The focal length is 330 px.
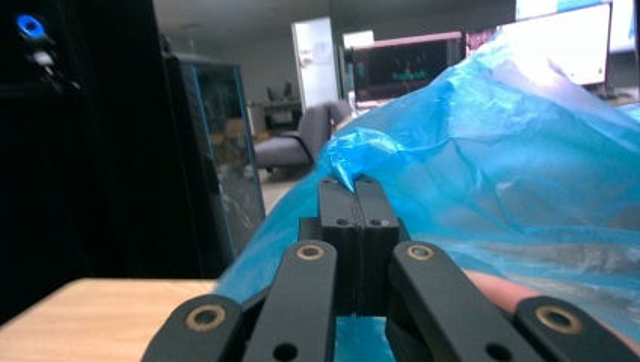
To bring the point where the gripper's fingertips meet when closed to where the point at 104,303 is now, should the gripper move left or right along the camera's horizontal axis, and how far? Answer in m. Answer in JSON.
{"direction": "left", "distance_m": 0.355}

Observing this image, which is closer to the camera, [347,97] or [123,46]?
[123,46]

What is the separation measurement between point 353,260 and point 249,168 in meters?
1.919

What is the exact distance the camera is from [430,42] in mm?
1800

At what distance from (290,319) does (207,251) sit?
155.4 cm

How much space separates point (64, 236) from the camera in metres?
1.238

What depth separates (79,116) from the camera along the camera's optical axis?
125.4 cm

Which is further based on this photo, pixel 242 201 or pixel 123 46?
pixel 242 201

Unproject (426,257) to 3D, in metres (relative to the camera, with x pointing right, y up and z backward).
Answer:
(0.024, -0.017, -0.072)

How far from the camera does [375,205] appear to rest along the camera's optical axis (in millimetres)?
93

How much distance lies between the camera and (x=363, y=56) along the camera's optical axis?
6.028ft

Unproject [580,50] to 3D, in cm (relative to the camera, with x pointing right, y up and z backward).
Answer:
(123.7, 61.6, -154.0)

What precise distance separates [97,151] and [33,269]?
466 mm

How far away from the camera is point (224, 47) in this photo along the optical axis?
195.82 inches

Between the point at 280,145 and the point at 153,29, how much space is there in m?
2.066

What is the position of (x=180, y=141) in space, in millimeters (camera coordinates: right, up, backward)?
(-563, 161, -1331)

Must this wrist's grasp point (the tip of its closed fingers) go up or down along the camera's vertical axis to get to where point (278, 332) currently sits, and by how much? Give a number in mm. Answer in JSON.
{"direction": "down", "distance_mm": 17}

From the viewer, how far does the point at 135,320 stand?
47.7 centimetres

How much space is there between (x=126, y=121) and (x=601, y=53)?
2.112 meters

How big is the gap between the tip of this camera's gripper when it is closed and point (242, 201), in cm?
180.5

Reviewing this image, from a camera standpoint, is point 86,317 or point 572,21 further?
point 572,21

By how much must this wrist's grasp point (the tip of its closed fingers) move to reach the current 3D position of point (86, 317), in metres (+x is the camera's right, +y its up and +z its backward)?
(-0.363, -0.203, -0.384)

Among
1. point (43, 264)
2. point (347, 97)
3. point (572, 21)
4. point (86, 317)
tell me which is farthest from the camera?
point (347, 97)

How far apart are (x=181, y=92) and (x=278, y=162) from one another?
1.919 metres

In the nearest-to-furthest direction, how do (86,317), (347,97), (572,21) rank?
(86,317) → (572,21) → (347,97)

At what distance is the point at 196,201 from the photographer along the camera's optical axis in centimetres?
142.8

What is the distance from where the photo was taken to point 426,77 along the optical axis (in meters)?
1.838
